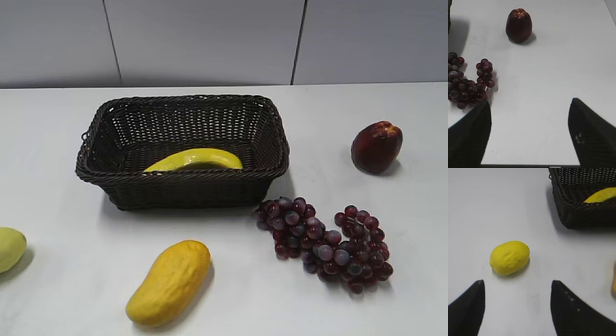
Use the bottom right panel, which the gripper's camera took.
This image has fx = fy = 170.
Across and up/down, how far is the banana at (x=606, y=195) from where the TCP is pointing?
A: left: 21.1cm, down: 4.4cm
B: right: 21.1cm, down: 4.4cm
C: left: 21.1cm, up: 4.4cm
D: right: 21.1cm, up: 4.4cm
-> D
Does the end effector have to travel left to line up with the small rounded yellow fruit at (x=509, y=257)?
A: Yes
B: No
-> A
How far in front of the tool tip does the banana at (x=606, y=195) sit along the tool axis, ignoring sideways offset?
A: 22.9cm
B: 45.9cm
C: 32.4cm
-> C
